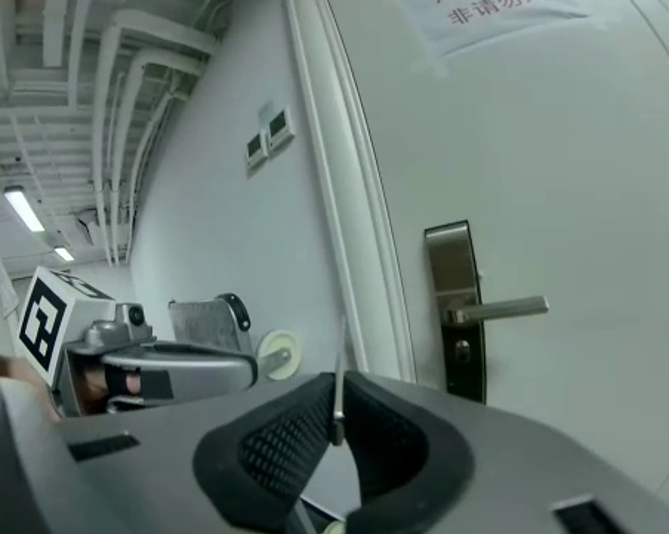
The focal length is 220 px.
Q: Along the viewing direction, how far away is the point at (407, 320)?
(A) 24.8 cm
(B) 38.9 cm
(C) 15.8 cm
A: B
Q: Relative to the camera, is the point at (216, 340) farther off than the point at (249, 256)?
(A) No
(B) Yes
A: A
Q: Depth reading at the point at (511, 156)?
(A) 12.8 cm
(B) 25.0 cm
A: B
Q: Looking at this photo, what's the depth of the point at (384, 148)?
(A) 80.3 cm
(B) 37.1 cm
A: B
